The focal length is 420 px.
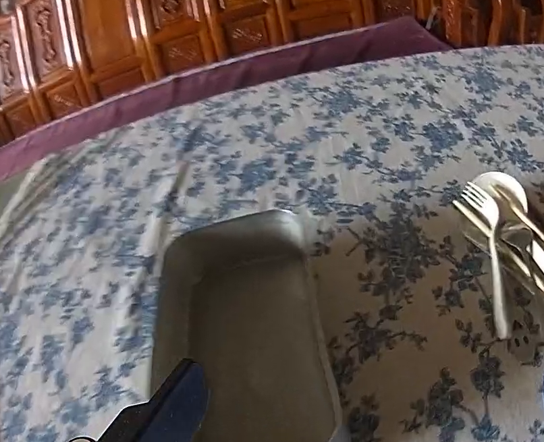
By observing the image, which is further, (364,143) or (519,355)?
(364,143)

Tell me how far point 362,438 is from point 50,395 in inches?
11.41

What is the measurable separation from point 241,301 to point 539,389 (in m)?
0.25

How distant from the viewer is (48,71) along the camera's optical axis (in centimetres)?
128.6

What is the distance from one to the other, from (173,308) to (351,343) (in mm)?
146

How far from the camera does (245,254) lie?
0.38 m

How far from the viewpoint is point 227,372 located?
0.30 metres

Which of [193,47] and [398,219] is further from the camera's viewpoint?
[193,47]

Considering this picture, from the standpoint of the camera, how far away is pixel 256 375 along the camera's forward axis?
29.6cm

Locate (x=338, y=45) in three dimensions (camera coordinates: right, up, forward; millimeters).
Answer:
(167, 499, 1096)

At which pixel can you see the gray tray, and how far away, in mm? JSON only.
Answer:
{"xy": [249, 324], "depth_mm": 332}

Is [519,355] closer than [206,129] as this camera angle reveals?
Yes

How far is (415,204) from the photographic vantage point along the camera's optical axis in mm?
388

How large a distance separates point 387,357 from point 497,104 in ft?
1.35

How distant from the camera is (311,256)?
372mm

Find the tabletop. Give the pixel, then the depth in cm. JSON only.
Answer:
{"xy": [445, 108], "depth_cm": 51.2}

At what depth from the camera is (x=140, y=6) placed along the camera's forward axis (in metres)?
1.19

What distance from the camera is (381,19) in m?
1.19

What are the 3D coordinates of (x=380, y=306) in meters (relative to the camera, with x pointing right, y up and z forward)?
(0.084, -0.067, 0.312)
